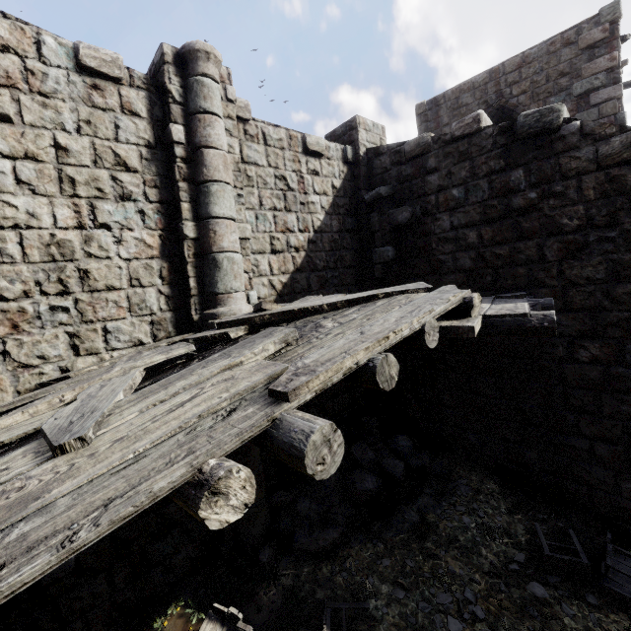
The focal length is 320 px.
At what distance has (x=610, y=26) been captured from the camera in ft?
29.3

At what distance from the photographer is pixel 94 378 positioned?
140 inches

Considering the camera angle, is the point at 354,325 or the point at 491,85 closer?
the point at 354,325

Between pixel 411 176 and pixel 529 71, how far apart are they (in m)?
6.88

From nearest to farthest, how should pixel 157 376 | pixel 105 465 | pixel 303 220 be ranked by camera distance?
pixel 105 465
pixel 157 376
pixel 303 220

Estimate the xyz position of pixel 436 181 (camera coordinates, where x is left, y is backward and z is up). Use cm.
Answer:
(-282, -738, 312)

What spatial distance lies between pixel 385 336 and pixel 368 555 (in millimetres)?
5117

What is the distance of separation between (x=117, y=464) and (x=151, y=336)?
4.02 meters

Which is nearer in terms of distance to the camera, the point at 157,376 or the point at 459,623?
the point at 157,376

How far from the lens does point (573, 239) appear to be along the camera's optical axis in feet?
18.5

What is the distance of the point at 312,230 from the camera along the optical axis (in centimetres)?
784

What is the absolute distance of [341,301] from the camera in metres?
4.57

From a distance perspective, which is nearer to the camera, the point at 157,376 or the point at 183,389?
the point at 183,389

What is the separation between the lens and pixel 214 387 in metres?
2.44

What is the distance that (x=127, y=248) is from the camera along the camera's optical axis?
5188mm

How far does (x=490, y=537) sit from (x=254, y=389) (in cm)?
597

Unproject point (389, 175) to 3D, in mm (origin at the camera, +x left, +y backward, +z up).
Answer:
(-1954, -8281, 3688)

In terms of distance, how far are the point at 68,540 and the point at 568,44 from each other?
15073 millimetres

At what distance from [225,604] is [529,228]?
28.0ft

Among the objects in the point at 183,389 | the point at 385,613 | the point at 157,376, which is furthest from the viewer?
the point at 385,613

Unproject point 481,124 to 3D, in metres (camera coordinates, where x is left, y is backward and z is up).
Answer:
(-3.42, -6.50, 3.93)

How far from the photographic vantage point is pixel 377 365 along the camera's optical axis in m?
2.44

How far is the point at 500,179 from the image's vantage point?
6.39 meters
